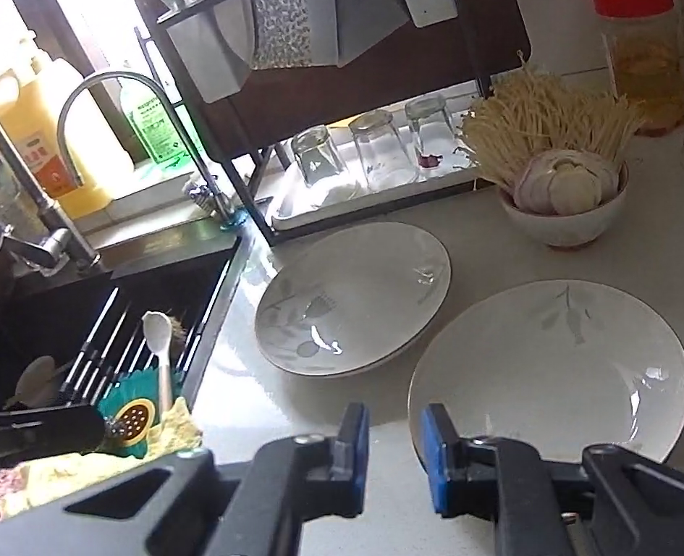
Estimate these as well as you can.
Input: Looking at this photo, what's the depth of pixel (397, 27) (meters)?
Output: Maybe 0.508 m.
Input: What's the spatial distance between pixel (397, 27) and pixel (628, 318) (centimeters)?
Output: It's about 36.3 cm.
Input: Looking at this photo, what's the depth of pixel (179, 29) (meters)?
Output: It's roughly 0.471 m from the lens.
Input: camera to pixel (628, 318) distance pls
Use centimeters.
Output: It's 33.8 cm away.
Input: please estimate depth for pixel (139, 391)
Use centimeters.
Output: 66.3 cm, roughly.
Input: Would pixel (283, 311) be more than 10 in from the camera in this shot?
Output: Yes
